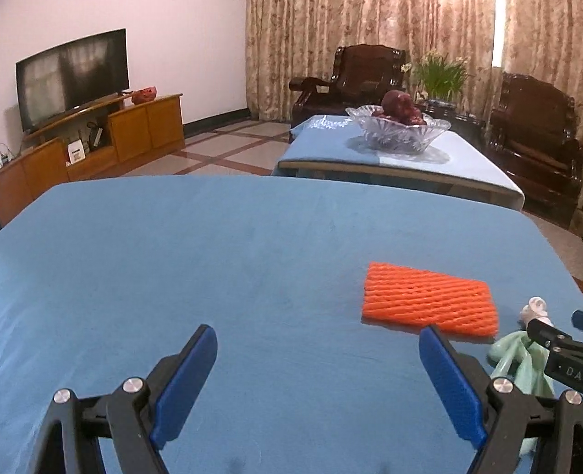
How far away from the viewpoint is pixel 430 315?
8.41 inches

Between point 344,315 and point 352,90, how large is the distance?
8.579 ft

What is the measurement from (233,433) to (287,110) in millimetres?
3677

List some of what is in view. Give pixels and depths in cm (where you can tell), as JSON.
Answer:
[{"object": "cut-glass fruit bowl", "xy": [397, 131]}, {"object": "orange sleeve", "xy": [429, 300], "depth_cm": 22.2}]

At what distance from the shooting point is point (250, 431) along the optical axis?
15.6 cm

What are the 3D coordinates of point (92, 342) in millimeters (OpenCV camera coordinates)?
(-201, 98, 213)

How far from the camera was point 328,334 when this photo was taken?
223 mm

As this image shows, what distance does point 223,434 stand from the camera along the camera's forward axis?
15.3 centimetres

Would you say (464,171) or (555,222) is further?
(555,222)

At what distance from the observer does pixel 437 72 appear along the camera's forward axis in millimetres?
1629

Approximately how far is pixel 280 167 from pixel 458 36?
2.525 m

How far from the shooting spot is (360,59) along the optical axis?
2.321m

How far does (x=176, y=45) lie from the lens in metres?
2.455

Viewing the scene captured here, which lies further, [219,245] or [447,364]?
[219,245]

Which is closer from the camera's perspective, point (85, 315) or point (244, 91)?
point (85, 315)

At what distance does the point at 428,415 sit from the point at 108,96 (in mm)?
2994

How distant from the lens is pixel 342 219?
0.373 metres

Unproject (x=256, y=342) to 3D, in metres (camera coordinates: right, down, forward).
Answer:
(-0.030, 0.086, 0.220)
